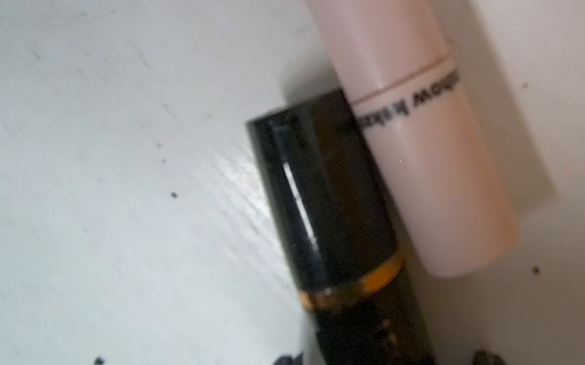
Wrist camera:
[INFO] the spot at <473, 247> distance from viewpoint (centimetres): 7
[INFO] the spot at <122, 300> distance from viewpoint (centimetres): 12
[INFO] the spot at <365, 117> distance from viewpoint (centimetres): 7
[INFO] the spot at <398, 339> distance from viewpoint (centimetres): 8
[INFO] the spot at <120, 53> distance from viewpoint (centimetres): 10
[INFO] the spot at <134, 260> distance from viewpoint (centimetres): 11
